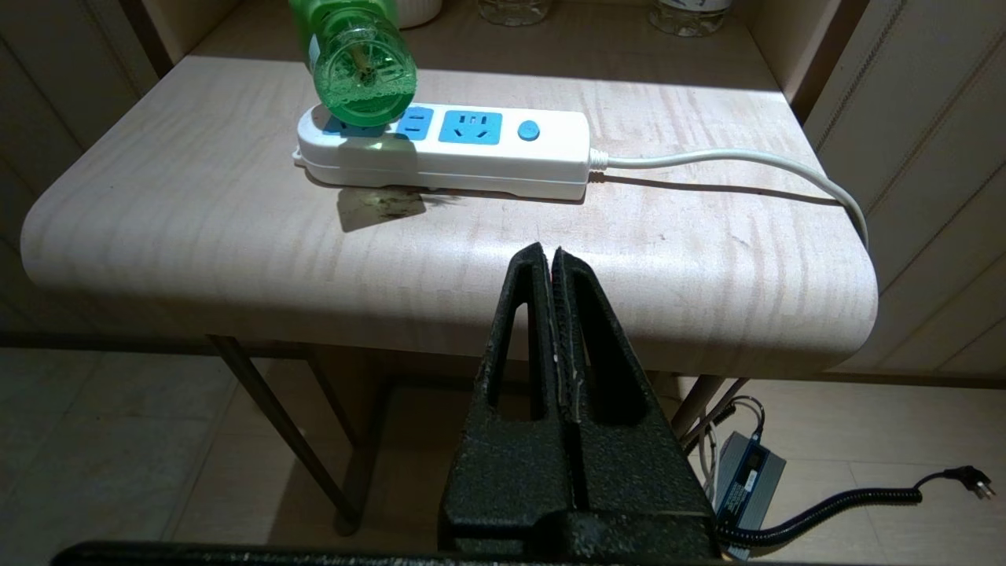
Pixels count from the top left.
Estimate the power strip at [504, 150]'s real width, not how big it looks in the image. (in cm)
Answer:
5.2
